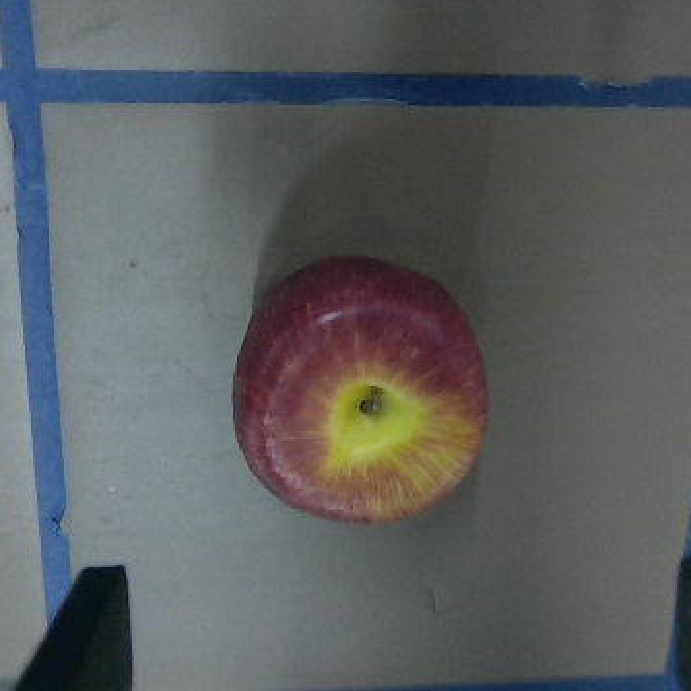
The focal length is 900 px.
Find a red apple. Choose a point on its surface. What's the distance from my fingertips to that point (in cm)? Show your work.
Where the fingertips would meet: at (396, 581), depth ≈ 16.0 cm
Red apple: at (358, 396), depth ≈ 24.9 cm
Ahead = object depth − fingertip depth = 24.9 − 16.0 = 8.9 cm
Right of the fingertips ≈ -0.4 cm
Down from the fingertips ≈ -1.9 cm
Total distance = √(ahead² + right² + down²) = √(8.9² + (-0.4)² + (-1.9)²) = 9.1 cm
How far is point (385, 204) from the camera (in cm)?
29.2
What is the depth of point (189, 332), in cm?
30.0
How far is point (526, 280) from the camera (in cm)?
30.5
